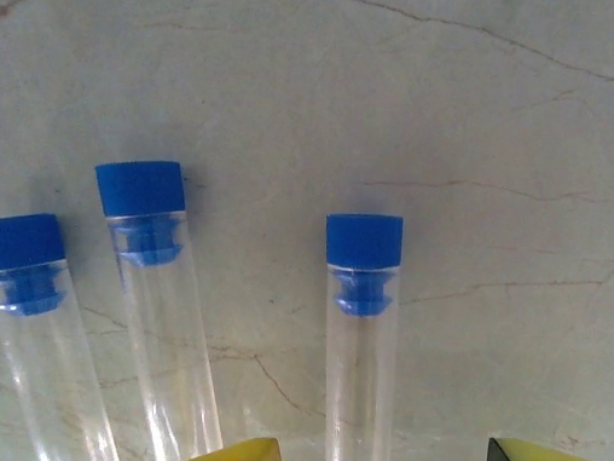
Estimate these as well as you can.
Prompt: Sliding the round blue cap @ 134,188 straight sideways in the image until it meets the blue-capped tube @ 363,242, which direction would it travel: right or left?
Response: Right.

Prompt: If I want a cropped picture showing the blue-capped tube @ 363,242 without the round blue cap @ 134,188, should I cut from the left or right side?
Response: Left.

